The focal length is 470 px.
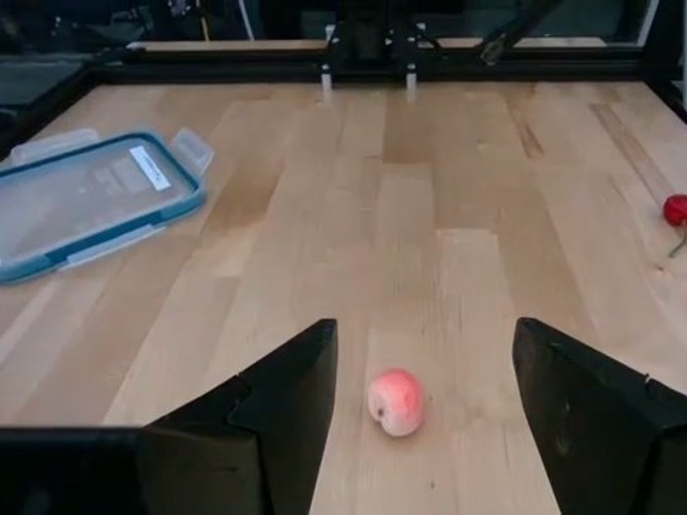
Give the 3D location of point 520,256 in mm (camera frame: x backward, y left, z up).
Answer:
(-330, -130, 1)

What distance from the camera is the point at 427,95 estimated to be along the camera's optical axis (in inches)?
22.00

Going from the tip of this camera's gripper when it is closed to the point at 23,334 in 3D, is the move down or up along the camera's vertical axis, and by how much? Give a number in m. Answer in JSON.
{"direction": "down", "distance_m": 0.028}

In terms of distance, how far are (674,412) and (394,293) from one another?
0.834 feet

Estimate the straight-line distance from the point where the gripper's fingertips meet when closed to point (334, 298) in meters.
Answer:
0.21

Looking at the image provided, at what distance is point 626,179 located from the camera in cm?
39.5

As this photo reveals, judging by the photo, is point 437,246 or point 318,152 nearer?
point 437,246

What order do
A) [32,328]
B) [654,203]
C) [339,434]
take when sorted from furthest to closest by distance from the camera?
1. [654,203]
2. [32,328]
3. [339,434]

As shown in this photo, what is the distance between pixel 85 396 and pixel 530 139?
1.424 ft

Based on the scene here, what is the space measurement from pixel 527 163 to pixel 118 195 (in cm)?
37.0

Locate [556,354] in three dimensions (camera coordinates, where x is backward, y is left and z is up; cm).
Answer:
(-8.0, -3.8, -1.7)

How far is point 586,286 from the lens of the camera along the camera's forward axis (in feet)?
0.99

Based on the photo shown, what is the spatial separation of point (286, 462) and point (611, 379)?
51mm

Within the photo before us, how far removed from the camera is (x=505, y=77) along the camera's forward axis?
576 millimetres

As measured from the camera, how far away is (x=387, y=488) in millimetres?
216

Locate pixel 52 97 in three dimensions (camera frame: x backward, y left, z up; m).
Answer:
(-0.570, 0.337, 0.186)

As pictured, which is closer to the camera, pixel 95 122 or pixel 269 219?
pixel 269 219

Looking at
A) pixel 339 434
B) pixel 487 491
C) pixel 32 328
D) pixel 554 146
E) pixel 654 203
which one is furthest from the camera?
pixel 554 146

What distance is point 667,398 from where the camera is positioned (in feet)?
0.20

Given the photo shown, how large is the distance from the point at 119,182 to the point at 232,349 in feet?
0.76

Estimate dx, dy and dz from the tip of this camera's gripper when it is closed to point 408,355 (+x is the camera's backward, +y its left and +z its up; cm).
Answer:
(-16.5, -1.9, -3.8)

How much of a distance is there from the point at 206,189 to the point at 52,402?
8.51 inches

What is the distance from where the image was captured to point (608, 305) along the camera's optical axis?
11.34 inches

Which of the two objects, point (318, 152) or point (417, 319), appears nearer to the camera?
point (417, 319)

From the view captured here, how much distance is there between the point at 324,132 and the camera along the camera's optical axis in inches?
19.64

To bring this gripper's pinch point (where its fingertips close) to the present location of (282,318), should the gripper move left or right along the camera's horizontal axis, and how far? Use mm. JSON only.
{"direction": "left", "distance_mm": 59}

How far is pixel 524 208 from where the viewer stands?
0.38 m
